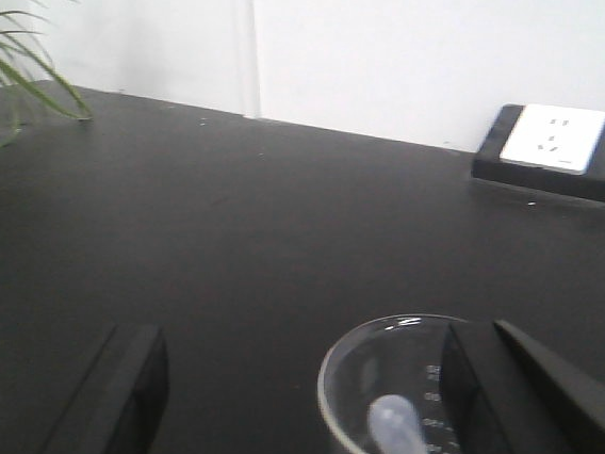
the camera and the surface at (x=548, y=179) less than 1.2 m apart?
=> yes
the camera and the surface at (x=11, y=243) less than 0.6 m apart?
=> yes
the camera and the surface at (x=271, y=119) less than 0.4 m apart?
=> no
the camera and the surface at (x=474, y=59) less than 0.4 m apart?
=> no
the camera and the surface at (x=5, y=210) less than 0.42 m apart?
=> no
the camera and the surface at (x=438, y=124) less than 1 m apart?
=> yes
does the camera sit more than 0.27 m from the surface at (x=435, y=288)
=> yes
